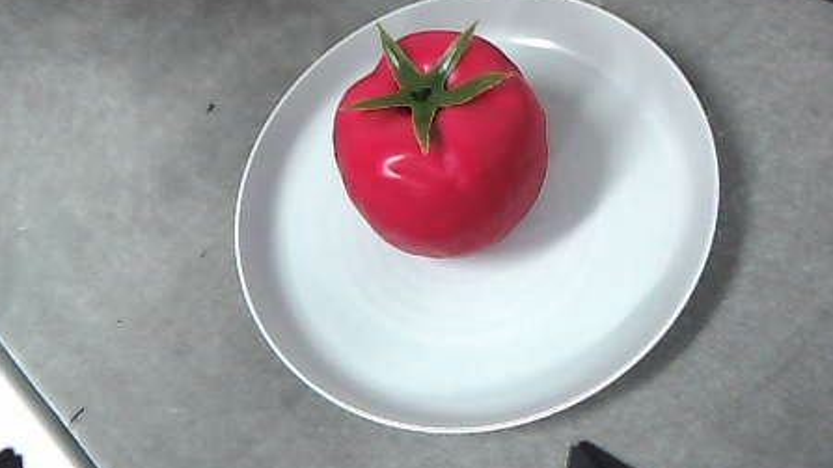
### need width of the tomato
Approximately 7.5 centimetres.

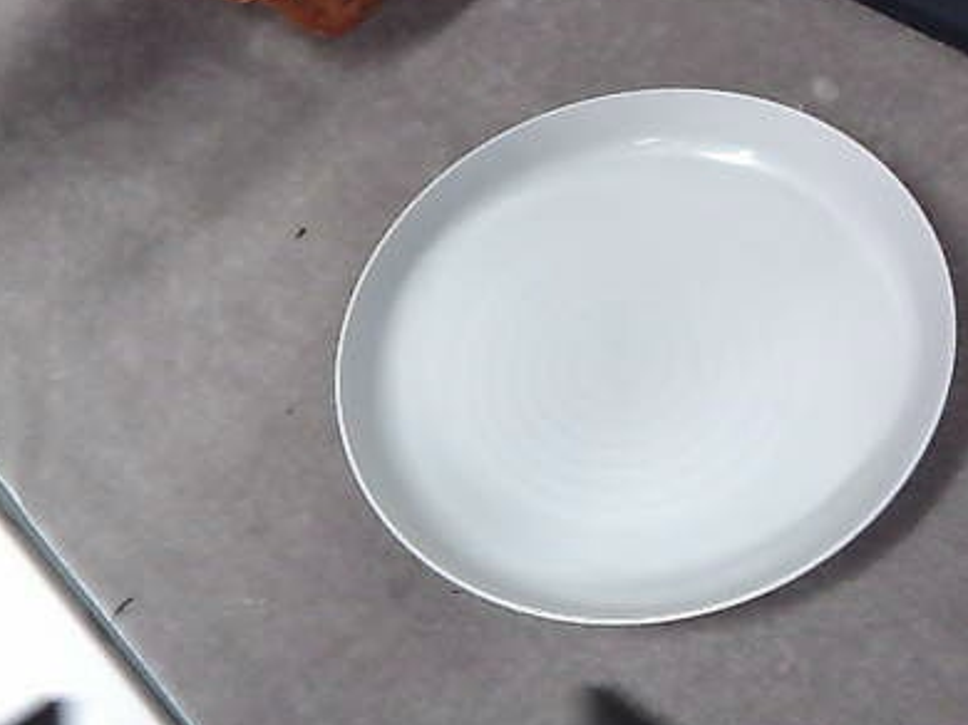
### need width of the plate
Approximately 18.5 centimetres.

